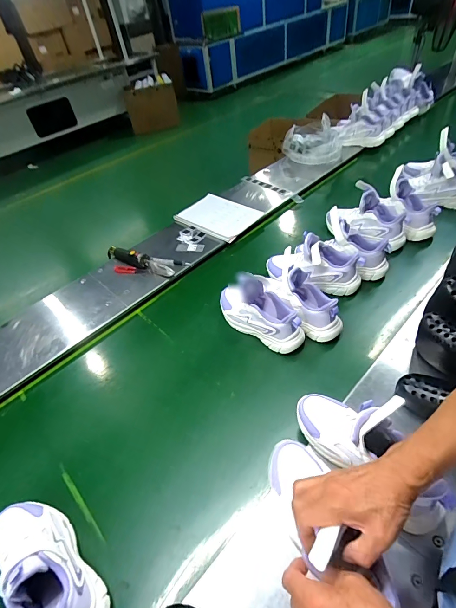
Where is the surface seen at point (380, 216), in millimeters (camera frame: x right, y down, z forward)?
(436, -252, 943)

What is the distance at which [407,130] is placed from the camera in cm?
158.2

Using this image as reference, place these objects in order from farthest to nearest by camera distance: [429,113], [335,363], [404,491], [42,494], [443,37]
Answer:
[443,37] → [429,113] → [335,363] → [42,494] → [404,491]

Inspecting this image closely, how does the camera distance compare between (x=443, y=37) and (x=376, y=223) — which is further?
(x=443, y=37)

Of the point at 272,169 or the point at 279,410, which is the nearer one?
the point at 279,410

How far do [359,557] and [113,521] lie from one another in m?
0.404

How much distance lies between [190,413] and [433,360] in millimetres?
491

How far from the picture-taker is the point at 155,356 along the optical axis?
78.8cm

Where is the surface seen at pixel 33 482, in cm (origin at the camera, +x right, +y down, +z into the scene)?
(-37.2, 34.2, 63.2)

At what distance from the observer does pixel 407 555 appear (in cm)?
50.1

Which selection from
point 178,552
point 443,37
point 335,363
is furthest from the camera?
point 443,37

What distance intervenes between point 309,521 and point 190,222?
3.120 feet

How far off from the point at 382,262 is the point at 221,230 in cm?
49.7

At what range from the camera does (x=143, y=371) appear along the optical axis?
2.481ft

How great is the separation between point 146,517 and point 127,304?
52.7 cm

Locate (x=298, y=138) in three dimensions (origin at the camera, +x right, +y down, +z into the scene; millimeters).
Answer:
(290, -683, 1361)

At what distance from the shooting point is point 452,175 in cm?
104.9

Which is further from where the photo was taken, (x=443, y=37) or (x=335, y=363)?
(x=443, y=37)

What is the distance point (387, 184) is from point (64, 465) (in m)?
1.770

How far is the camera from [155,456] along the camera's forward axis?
2.044ft

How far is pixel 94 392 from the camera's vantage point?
2.436ft

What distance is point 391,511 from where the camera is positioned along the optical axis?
0.357 meters

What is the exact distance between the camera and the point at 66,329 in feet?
2.885
